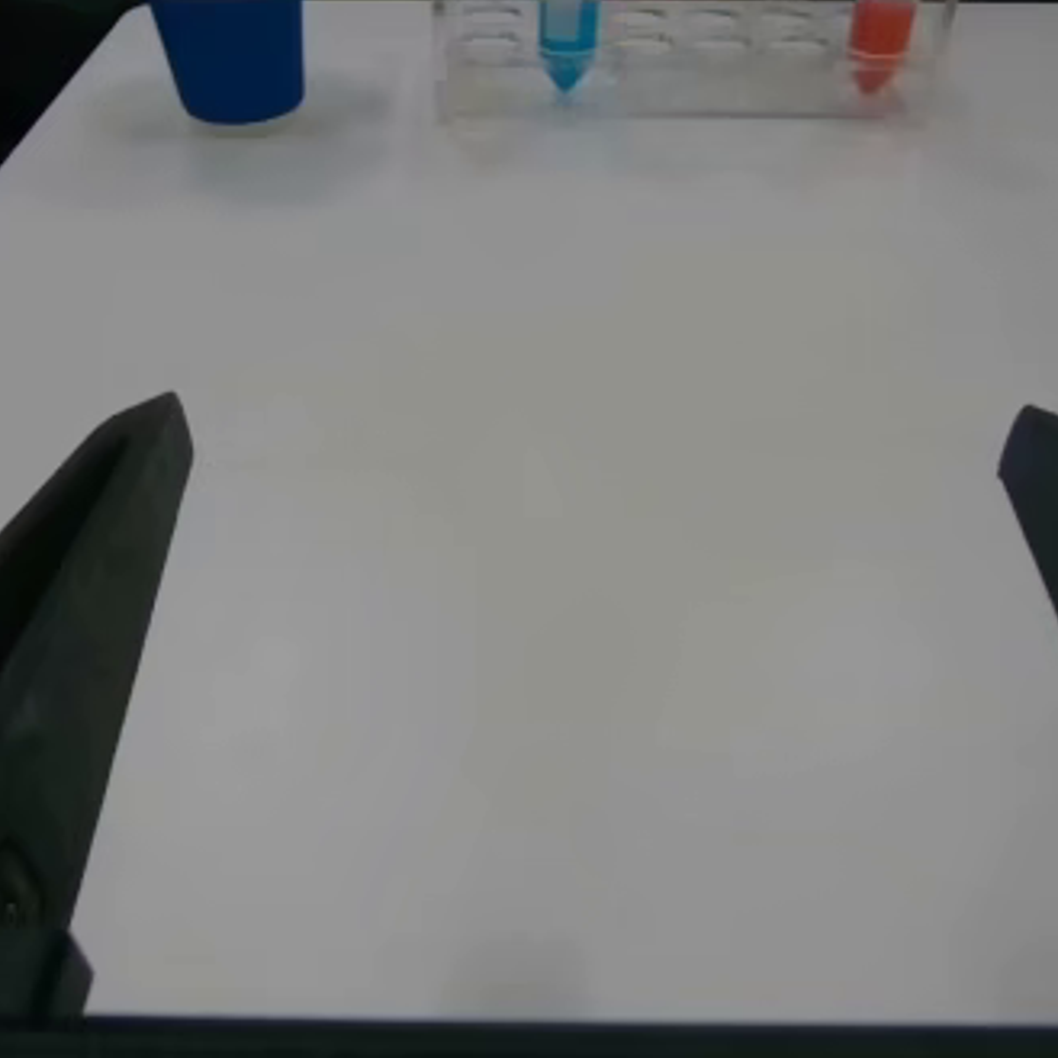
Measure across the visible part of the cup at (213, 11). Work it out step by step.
Actual size ≈ 6.3 cm
Edge pixels: (157, 13), (302, 10)
Size in pixels = √((302 - 157)² + (13 - 10)²) = 145 px
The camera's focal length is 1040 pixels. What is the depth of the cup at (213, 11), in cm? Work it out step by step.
Depth = focal length × actual size / size in pixels = 1040 × 6.3 / 145 = 45.2 cm
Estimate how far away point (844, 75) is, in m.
0.501
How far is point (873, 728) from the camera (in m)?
0.259
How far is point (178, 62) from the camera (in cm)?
47.6
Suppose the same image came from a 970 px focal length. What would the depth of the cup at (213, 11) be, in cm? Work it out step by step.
Depth = focal length × actual size / size in pixels = 970 × 6.3 / 145 = 42.1 cm
